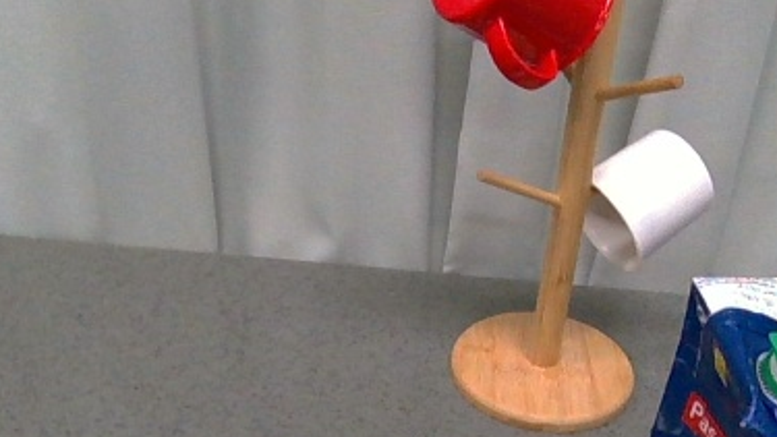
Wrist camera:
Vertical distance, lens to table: 14 inches.
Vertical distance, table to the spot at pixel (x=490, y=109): 6 inches.
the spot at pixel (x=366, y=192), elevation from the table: 3 inches.
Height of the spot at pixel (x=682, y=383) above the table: 6 inches.
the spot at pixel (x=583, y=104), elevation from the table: 8 inches.
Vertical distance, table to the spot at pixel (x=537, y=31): 10 inches.
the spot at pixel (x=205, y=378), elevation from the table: 0 inches.
